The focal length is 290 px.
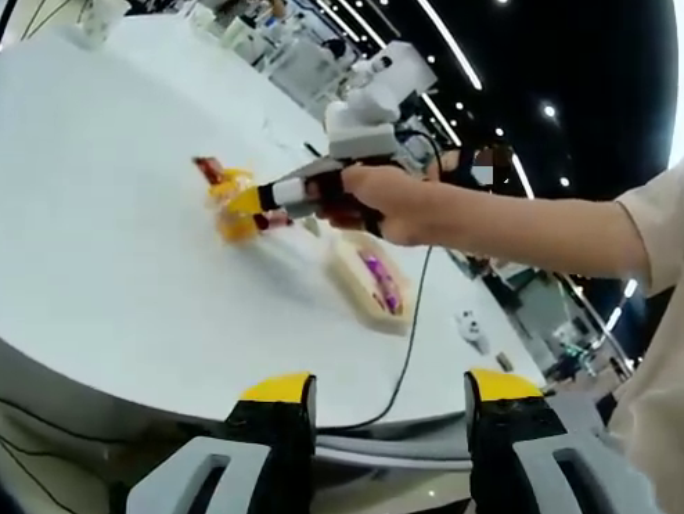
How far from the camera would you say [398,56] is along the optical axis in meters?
4.61

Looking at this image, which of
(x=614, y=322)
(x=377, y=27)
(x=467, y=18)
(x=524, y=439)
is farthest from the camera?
(x=377, y=27)

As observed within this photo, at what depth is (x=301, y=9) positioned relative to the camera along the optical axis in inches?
181.66

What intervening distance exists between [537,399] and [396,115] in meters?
0.27

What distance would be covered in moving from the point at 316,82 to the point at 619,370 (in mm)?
6361

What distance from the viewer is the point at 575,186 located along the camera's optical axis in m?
3.41

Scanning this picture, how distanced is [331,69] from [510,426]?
238.9 centimetres

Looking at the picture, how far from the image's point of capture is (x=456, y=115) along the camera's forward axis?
4.66 meters

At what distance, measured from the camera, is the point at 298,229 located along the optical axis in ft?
1.49

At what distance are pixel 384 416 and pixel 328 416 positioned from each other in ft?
0.29

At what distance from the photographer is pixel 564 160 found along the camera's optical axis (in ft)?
10.66

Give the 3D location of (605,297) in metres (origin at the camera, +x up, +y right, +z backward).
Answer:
(-0.821, 4.525, -3.562)

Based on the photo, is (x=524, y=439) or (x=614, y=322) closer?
(x=524, y=439)

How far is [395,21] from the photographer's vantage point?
4.29 m

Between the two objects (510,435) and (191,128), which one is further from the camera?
(191,128)

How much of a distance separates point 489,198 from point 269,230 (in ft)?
0.91

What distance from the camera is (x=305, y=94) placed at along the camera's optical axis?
201.3 cm

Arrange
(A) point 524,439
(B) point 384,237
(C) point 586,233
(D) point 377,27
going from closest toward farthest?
1. (A) point 524,439
2. (C) point 586,233
3. (B) point 384,237
4. (D) point 377,27

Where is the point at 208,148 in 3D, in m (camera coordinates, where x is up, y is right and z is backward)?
(0.155, -0.205, -0.388)

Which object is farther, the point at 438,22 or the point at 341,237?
the point at 438,22

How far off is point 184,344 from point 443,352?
50.4 centimetres

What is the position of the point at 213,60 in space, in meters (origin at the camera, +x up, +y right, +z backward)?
(0.551, -0.398, -0.656)

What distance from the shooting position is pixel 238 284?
284 millimetres
